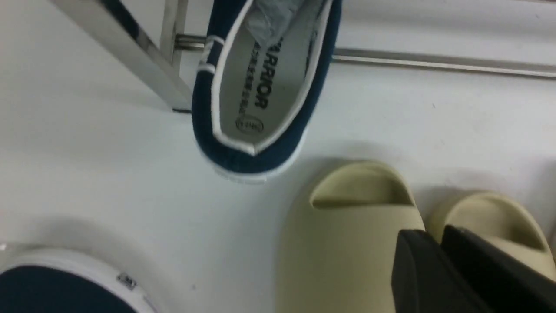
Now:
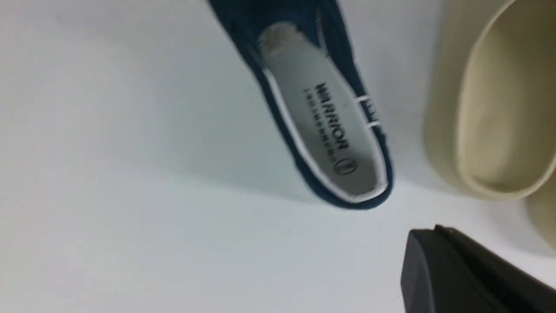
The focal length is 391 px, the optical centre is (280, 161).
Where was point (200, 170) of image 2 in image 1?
out of view
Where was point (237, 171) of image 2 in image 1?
out of view
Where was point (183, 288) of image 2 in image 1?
out of view
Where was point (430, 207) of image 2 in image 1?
out of view
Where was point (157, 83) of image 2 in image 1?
out of view
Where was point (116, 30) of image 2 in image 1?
out of view
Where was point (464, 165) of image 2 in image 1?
out of view
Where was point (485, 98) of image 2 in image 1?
out of view
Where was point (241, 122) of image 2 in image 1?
out of view
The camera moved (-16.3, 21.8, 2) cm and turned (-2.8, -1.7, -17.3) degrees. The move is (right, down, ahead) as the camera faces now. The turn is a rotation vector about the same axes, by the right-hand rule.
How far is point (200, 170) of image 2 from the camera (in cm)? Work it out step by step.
Same point in image 1: out of view, so can't triangulate
Depth ≈ 29.6 cm
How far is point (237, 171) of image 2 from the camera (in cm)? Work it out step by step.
Same point in image 1: out of view, so can't triangulate
Depth ≈ 29.6 cm
